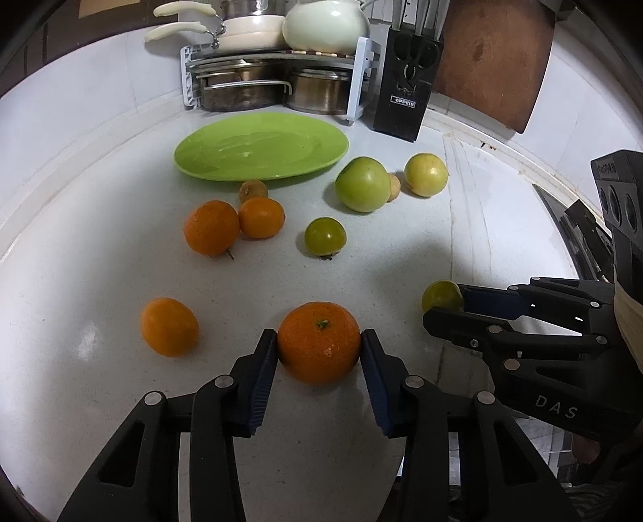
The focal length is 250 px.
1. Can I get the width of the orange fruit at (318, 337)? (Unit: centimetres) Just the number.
3.7
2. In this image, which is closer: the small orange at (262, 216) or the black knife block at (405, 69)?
small orange
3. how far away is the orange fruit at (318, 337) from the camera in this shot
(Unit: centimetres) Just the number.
10.2
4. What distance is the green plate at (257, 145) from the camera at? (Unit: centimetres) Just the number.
28.5
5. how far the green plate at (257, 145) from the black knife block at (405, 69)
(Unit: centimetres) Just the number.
26.8
